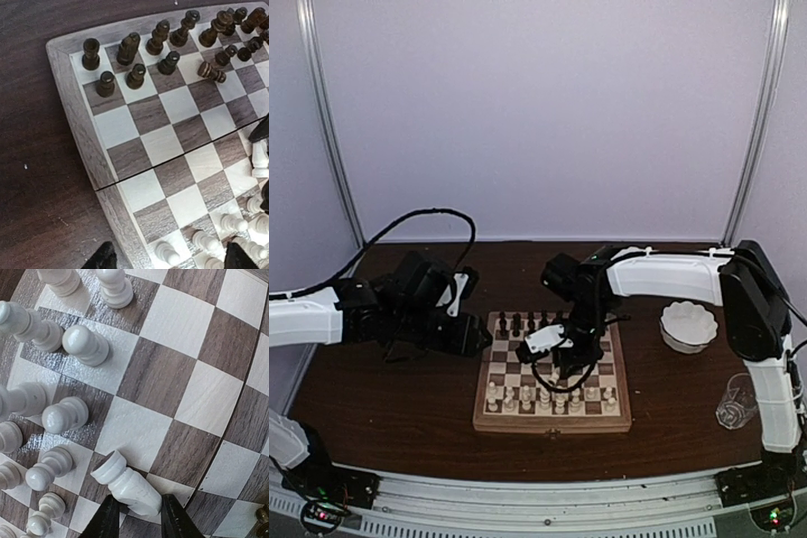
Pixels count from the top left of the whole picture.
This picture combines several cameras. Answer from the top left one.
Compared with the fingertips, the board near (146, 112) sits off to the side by 2.2 centimeters to the left.
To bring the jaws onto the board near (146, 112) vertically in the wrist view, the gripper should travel 0.5 centimeters up.
